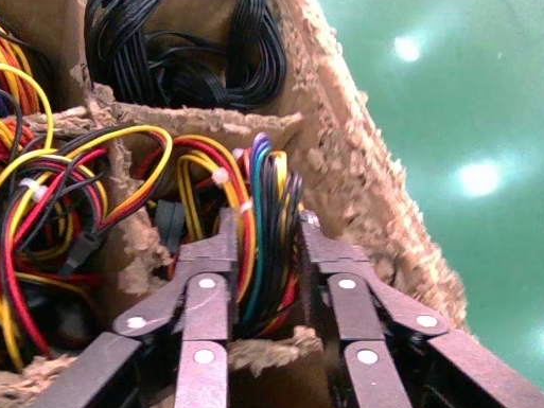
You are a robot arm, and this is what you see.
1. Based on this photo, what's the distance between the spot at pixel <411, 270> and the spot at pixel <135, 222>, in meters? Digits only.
0.104
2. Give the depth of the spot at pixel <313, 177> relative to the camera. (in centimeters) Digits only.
21.0
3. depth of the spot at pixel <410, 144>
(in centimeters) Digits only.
185.2
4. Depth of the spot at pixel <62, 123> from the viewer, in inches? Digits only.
6.2
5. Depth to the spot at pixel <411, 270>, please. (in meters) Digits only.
0.178
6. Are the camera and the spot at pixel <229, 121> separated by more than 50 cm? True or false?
false
